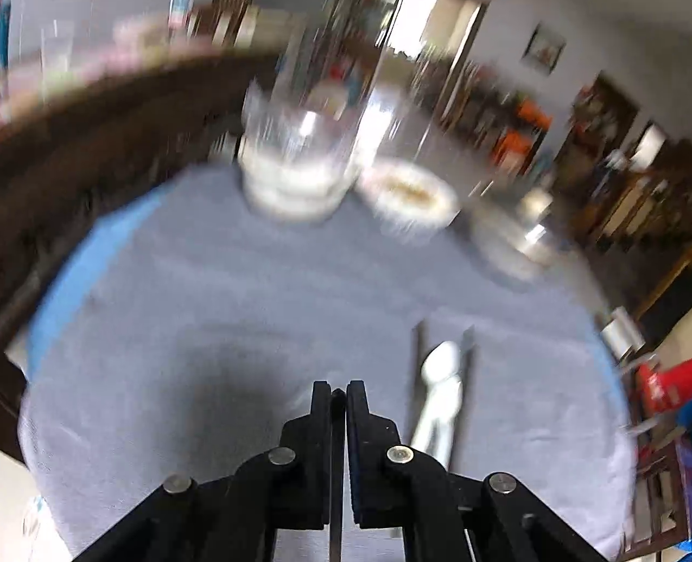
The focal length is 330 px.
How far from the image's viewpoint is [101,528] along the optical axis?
0.15 m

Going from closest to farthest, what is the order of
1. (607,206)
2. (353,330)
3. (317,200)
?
(353,330) < (317,200) < (607,206)

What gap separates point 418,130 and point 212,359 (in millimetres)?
3864

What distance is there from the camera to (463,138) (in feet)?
12.84

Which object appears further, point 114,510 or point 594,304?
point 594,304

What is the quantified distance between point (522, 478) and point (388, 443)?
0.34 m

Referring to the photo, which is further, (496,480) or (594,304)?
(594,304)

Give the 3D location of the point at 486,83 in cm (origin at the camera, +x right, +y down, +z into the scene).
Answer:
(181.1, -256.6, 347.7)

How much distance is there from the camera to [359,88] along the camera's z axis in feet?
12.39

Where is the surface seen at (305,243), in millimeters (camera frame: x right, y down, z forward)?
(-58, -54, 471)

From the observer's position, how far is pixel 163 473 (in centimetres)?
21.2

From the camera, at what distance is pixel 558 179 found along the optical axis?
3.96 metres

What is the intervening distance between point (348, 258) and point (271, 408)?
0.25 m

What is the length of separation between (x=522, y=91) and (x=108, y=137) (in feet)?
16.18

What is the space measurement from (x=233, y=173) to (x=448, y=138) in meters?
3.84

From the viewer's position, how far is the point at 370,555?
0.686ft

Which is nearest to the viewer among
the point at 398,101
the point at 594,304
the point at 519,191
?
the point at 519,191

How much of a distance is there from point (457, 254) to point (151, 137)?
556 millimetres

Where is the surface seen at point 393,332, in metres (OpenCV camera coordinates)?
(0.058, 0.062, 0.398)

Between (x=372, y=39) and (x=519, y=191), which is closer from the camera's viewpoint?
(x=519, y=191)

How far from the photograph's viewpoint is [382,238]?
537 millimetres

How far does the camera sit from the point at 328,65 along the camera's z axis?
317.8 centimetres

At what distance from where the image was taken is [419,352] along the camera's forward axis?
0.39 m
